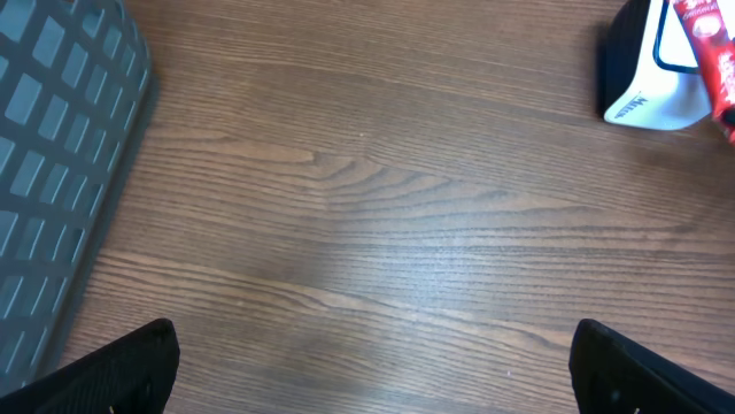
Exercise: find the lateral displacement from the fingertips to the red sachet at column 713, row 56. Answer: right: 28.1cm
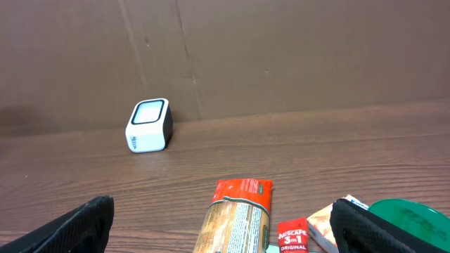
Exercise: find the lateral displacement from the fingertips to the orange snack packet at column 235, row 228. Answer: right: 1.3cm
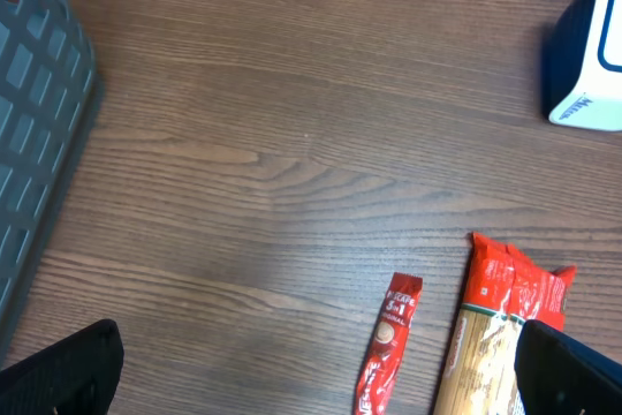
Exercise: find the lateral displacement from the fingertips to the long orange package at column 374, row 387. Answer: right: 5.0cm
